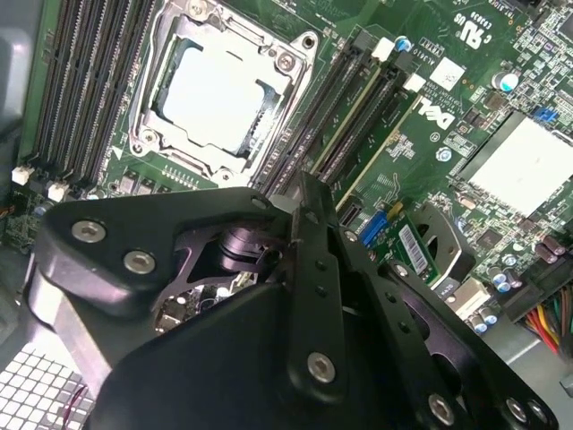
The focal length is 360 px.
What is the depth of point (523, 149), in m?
0.180
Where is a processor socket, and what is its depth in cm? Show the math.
Pixel: (227, 84)
Edges: (197, 173), (244, 17)
Size in the image = √((244 − 197)² + (173 − 17)²) = 163 px
Physical size ≈ 8.4 cm
Distance from the camera = focal length × physical size ÷ size in the image = 360 × 8.4 ÷ 163 = 18.6 cm
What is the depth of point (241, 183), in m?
0.206
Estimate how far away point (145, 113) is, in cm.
18.7
